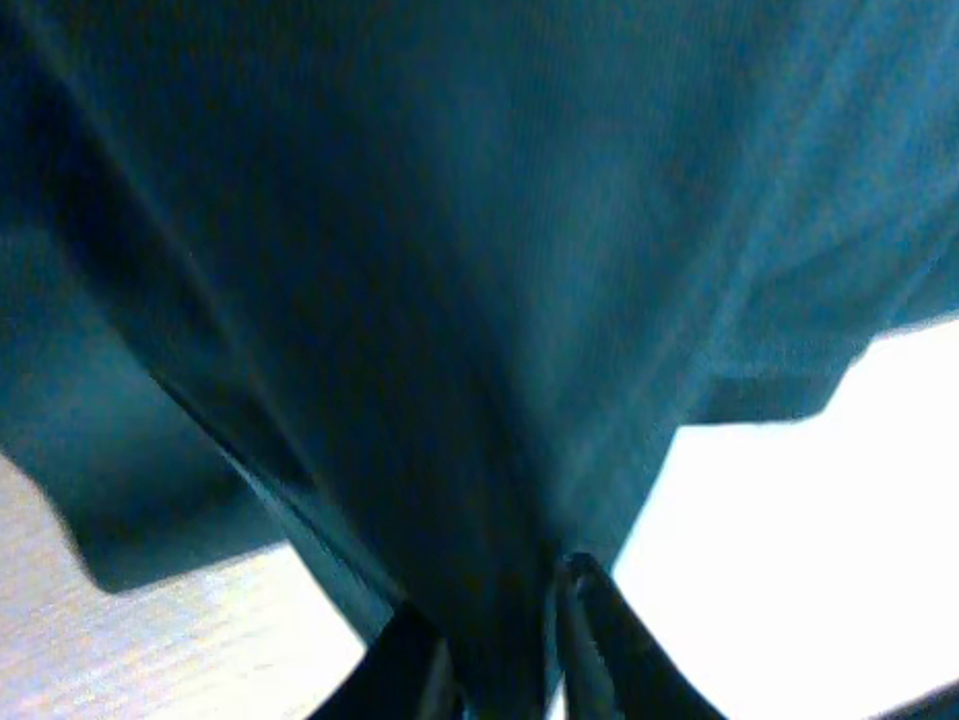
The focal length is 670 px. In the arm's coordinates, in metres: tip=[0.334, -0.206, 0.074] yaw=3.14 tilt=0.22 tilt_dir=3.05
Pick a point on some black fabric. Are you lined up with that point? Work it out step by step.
Black fabric: at (485, 225)
Going straight down, the gripper lands at: (443, 346)
Offset right in the picture ≈ 0.011 m
Offset up in the picture ≈ 0.028 m
Picture right, in the arm's axes = (cos(yaw), sin(yaw)) = (cos(3.14), sin(3.14)) = (-1.000, 0.002)
Picture up, in the arm's axes = (-sin(yaw), cos(yaw)) = (-0.002, -1.000)
Move = offset right × picture right + offset up × picture up = 0.011 × (-1.000, 0.002) + 0.028 × (-0.002, -1.000) = (-0.011, -0.028) m
Target = tip + move = (0.334, -0.206) + (-0.011, -0.028) = (0.323, -0.234) m
Distance to move = √((-0.011)² + (-0.028)²) = 0.030 m
Lined up (within 0.02 m)? 0.030 ≥ 0.02, so no
